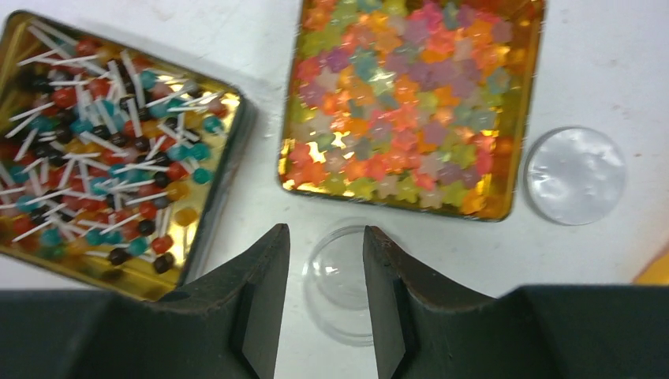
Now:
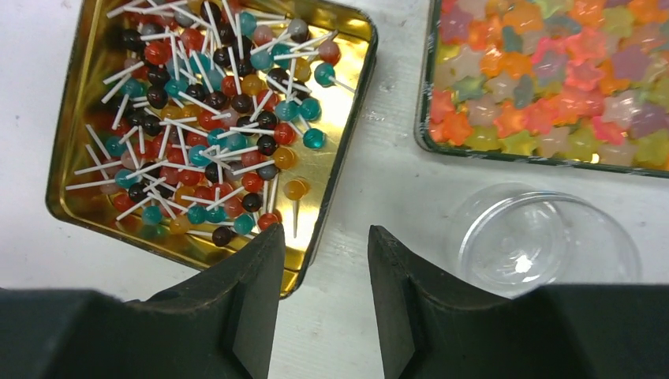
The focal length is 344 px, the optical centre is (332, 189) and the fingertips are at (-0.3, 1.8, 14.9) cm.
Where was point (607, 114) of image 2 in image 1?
[422, 167]
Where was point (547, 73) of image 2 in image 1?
[379, 135]
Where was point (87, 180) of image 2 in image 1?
out of view
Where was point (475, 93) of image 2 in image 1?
[328, 147]
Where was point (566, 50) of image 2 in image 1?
[391, 120]
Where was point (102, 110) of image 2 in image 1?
[7, 143]
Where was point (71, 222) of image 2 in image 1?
out of view
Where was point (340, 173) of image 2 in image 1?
[222, 205]
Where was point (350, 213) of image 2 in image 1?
[232, 238]
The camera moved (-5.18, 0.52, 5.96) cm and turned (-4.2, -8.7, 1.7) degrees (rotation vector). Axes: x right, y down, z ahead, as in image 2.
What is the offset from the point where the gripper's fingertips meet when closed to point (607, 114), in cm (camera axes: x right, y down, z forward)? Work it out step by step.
Same point in image 1: (422, 167)
Lens distortion: small
Corrected for the turn = (422, 167) rotated by (4.2, 8.7, -1.7) degrees = (480, 136)
Disparity in x = 480 - 607 = -127 px
Pixels from centre = 480 - 332 = 148 px
Depth = (focal length * move right - pixels from centre * move ahead) / disparity = (344 * (-5.18) - 148 * 5.96) / (-127) = (-1781.92 - 882.08) / (-127) = -2664 / (-127) = 21.0 cm
Right of the camera ~ 17.1 cm
Down from the camera ~ -4.6 cm
From the fingertips = (right, down, depth) - fingertips = (17.1, -4.6, 21.0) - (-0.3, 1.8, 14.9) = (17.4, -6.4, 6.1) cm
Would closing now pinch that exact spot? no
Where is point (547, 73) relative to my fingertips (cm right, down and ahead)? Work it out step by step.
Same point in image 1: (379, 135)
Lens distortion: small
Corrected for the turn = (379, 135) rotated by (4.2, 8.7, -1.7) degrees = (433, 104)
Disparity in x = 433 - 547 = -114 px
Pixels from centre = 433 - 332 = 101 px
Depth = (focal length * move right - pixels from centre * move ahead) / disparity = (344 * (-5.18) - 101 * 5.96) / (-114) = (-1781.92 - 601.96) / (-114) = -2383.88 / (-114) = 20.9 cm
Right of the camera ~ 13.3 cm
Down from the camera ~ -7.1 cm
From the fingertips = (right, down, depth) - fingertips = (13.3, -7.1, 20.9) - (-0.3, 1.8, 14.9) = (13.6, -8.9, 6.0) cm
Would closing now pinch that exact spot? no
